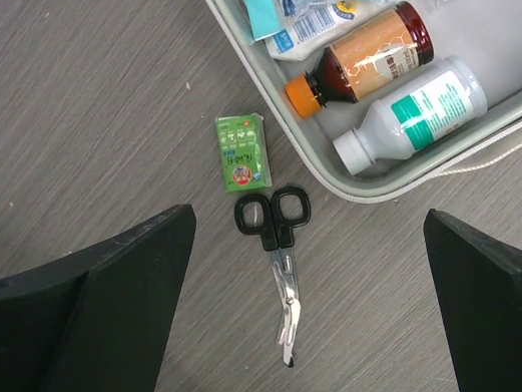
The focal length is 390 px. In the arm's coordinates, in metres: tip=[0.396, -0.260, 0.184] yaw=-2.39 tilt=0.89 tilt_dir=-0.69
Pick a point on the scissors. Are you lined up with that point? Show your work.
Scissors: pixel (276, 249)
Where the gripper would land if lowered straight down: (330, 200)
Offset right in the picture ≈ -0.054 m
Offset up in the picture ≈ -0.046 m
Picture right, in the arm's axes = (cos(yaw), sin(yaw)) = (cos(-2.39), sin(-2.39)) = (-0.731, -0.683)
Picture up, in the arm's axes = (-sin(yaw), cos(yaw)) = (0.683, -0.731)
Move = offset right × picture right + offset up × picture up = -0.054 × (-0.731, -0.683) + (-0.046) × (0.683, -0.731) = (0.008, 0.071) m
New position = tip + move = (0.396, -0.260) + (0.008, 0.071) = (0.404, -0.189) m
Distance to move = √(0.008² + 0.071²) = 0.071 m
Lined up (within 0.02 m)? 0.071 ≥ 0.02, so no
